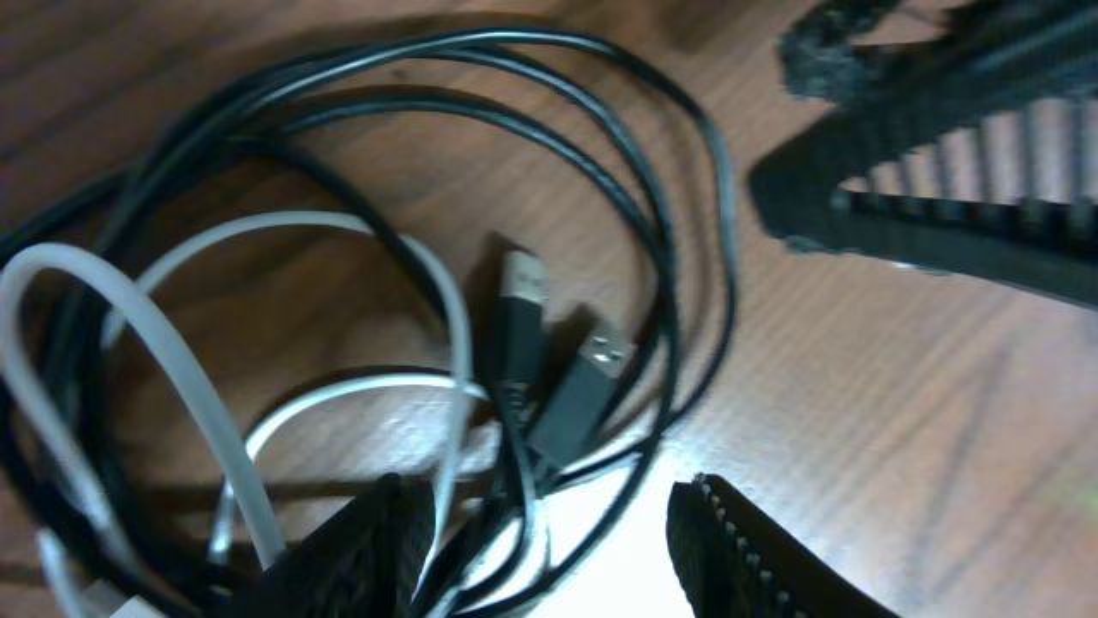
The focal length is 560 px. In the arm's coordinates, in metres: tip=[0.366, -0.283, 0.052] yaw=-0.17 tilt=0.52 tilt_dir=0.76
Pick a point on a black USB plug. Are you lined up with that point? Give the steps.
Black USB plug: pixel (570, 419)
Spot straight below the gripper: (478, 424)
Error right in the picture ≈ 0.022 m
Error up in the picture ≈ 0.003 m
Picture right, in the arm's axes = (cos(yaw), sin(yaw)) = (cos(-0.17), sin(-0.17)) = (0.986, -0.169)
Picture up, in the arm's axes = (-sin(yaw), cos(yaw)) = (0.169, 0.986)
Move = error right · picture right + error up · picture up = 0.022 · (0.986, -0.169) + 0.003 · (0.169, 0.986) = (0.022, -0.001) m
New position = tip + move = (0.366, -0.283) + (0.022, -0.001) = (0.388, -0.284) m
Length of the move = √(0.022² + (-0.001)²) = 0.022 m
Lined up (within 0.02 m)? 0.022 ≥ 0.02, so no
